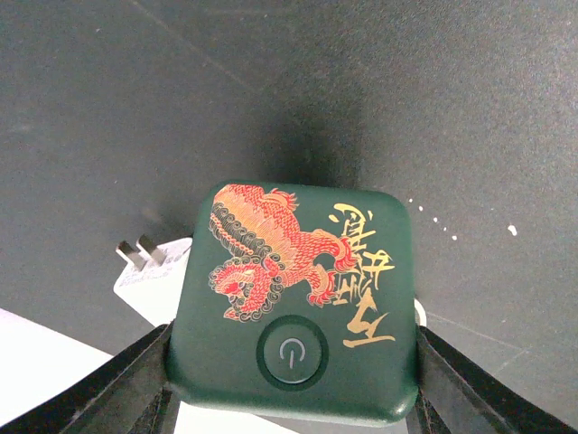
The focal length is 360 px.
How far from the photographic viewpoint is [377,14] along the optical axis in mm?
93

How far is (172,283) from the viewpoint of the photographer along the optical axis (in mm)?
153

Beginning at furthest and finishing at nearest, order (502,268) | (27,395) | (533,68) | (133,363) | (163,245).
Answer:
(27,395) > (163,245) > (502,268) > (533,68) > (133,363)

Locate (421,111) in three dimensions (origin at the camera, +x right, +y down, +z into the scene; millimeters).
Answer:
(41, -33, 109)

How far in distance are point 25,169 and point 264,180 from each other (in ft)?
0.357

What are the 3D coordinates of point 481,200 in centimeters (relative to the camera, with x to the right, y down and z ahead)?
(7.0, -0.7, 12.7)

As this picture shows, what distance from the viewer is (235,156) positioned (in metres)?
0.132

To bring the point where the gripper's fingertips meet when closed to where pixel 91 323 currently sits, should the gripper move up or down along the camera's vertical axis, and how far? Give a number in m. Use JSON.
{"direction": "down", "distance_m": 0.040}

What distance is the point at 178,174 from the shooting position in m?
0.143

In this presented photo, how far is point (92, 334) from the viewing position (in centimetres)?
26.2

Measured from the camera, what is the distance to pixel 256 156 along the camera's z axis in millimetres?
130

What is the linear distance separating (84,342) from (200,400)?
9.77 inches

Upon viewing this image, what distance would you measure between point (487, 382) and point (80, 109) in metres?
0.148

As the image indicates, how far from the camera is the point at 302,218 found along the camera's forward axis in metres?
0.089

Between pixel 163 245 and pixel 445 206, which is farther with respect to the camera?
pixel 163 245

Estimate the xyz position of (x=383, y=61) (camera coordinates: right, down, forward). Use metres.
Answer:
(0.027, -0.045, 0.101)

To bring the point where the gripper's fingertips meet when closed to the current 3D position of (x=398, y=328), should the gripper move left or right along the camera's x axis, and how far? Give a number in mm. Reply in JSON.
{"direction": "right", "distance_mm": 24}

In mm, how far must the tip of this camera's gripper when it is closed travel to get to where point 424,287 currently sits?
93

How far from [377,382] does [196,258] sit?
0.166 ft

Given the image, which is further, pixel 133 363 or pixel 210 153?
pixel 210 153

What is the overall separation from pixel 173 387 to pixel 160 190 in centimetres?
9.2

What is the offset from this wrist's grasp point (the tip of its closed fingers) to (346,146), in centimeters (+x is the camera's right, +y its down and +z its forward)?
(1.9, -5.8, 2.6)

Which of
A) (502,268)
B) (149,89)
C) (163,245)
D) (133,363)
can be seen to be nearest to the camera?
(133,363)

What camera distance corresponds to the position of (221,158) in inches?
5.25

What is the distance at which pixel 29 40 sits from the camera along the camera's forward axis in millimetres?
114

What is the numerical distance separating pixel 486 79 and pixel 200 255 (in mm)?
93
